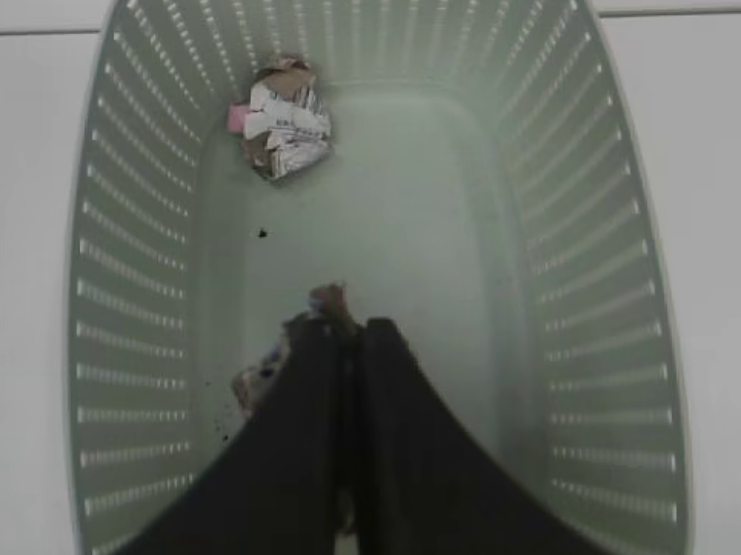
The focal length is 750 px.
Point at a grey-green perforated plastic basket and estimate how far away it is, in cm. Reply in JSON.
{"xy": [478, 212], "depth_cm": 29.9}
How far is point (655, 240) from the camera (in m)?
0.206
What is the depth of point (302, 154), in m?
0.286
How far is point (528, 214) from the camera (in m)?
0.286
